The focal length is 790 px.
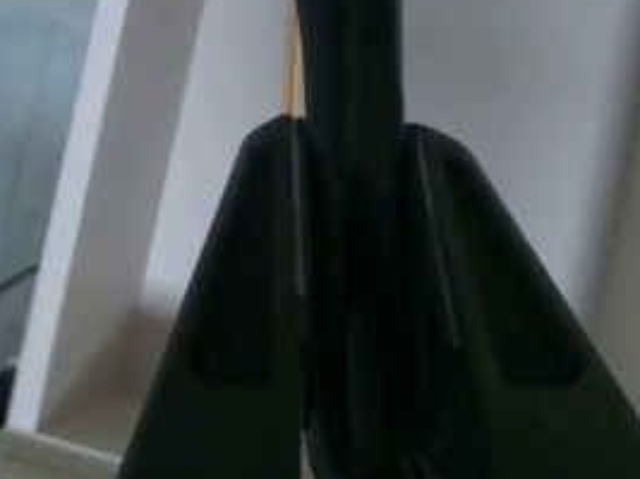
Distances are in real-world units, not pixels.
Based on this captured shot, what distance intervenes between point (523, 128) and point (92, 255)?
0.31m

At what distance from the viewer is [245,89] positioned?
1.913ft

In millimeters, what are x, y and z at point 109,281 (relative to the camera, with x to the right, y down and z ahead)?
(-140, 27, 518)

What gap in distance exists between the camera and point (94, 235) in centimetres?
47.8

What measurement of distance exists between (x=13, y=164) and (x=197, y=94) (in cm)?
52.5

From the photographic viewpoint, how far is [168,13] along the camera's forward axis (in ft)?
1.67

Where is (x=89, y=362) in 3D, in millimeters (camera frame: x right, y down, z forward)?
(-151, 80, 517)

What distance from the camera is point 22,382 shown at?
1.504ft

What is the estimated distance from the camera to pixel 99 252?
0.49 m

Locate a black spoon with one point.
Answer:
(336, 3)

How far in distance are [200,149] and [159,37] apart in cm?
10.6

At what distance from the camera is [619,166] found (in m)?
0.56

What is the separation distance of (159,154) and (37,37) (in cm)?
55.3

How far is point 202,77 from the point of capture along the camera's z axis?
1.903ft

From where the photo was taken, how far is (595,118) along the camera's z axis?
56.5 cm
